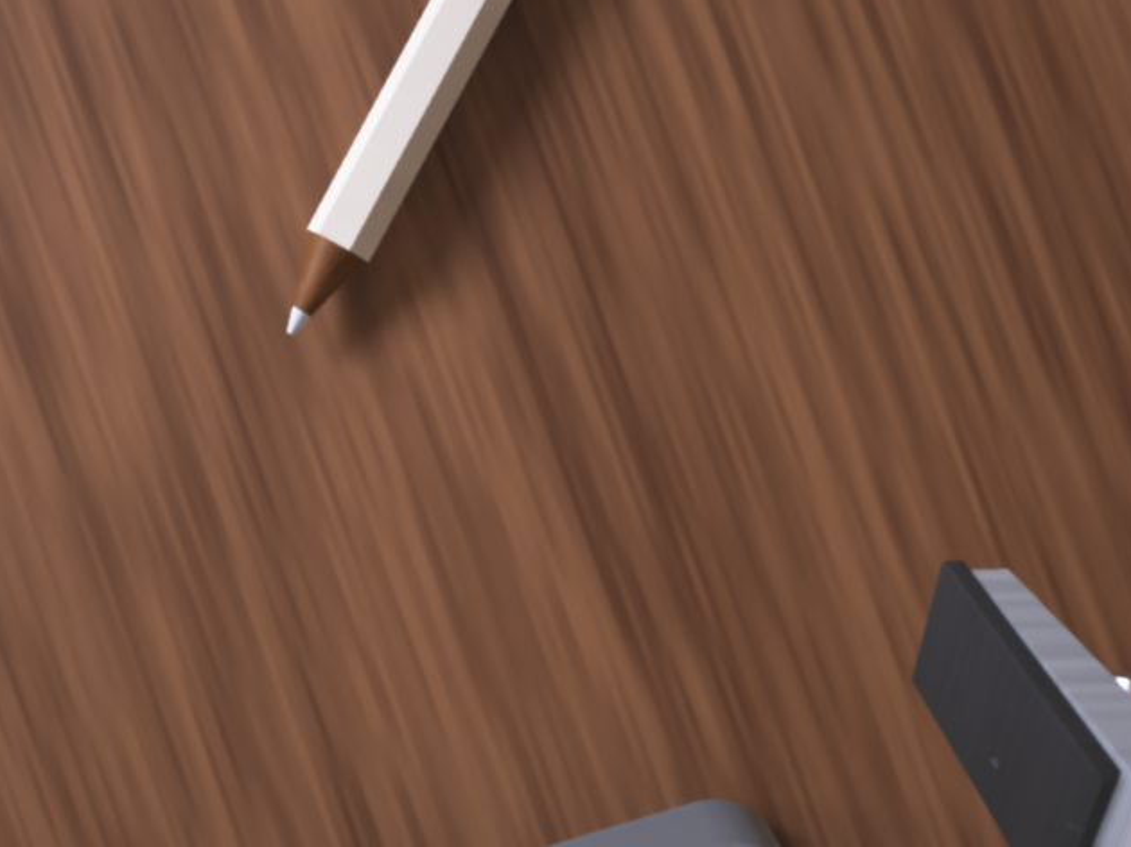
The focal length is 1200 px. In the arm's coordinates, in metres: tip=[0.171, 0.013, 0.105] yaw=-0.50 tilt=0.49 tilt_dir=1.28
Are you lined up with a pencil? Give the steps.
Pencil: pixel (395, 139)
Where the gripper would land: (382, 512)
Gap right in the image ≈ 0.004 m
Gap up in the image ≈ 0.058 m
Image right, in the arm's axes = (cos(yaw), sin(yaw)) = (cos(-0.50), sin(-0.50)) = (0.878, -0.479)
Image up, in the arm's axes = (-sin(yaw), cos(yaw)) = (0.479, 0.878)
Move = gap right · image right + gap up · image up = 0.004 · (0.878, -0.479) + 0.058 · (0.479, 0.878) = (0.031, 0.049) m
Goal = tip + move = (0.171, 0.013) + (0.031, 0.049) = (0.202, 0.062) m
Length of the move = √(0.031² + 0.049²) = 0.058 m
Lined up (within 0.02 m)? 0.058 ≥ 0.02, so no
